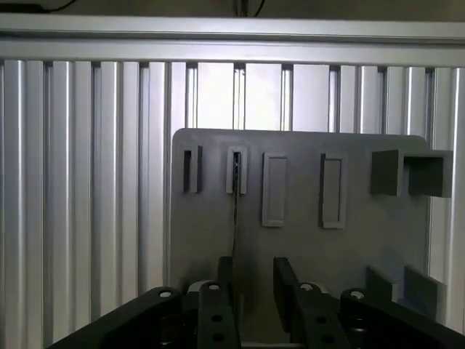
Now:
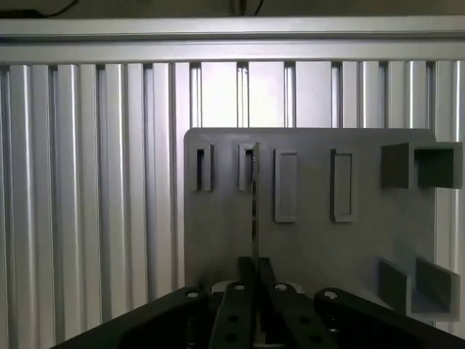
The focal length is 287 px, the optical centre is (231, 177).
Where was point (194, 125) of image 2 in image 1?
[189, 125]
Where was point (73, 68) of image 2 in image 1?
[68, 65]
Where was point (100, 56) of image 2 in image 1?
[96, 53]
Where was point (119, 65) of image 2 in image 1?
[115, 63]
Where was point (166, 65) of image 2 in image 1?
[163, 64]
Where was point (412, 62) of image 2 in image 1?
[411, 68]
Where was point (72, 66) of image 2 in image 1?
[67, 63]
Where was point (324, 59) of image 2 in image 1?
[322, 63]
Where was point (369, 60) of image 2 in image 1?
[368, 65]
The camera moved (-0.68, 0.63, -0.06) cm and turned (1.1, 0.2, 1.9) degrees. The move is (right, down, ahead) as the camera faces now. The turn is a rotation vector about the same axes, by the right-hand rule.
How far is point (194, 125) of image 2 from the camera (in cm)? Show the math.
Same point in image 1: (189, 125)
Lens distortion: small
Corrected for the turn = (189, 125) rotated by (-1.1, -0.2, -1.9) degrees = (187, 132)
Shift in x = 187 - 194 = -7 px, too small to triangulate
Depth: about 24.2 cm
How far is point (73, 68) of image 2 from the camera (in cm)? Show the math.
Same point in image 1: (68, 65)
Lens distortion: small
Corrected for the turn = (68, 65) rotated by (-1.1, -0.2, -1.9) degrees = (64, 77)
Shift in x = 64 - 73 = -9 px, too small to triangulate
Depth: about 23.9 cm
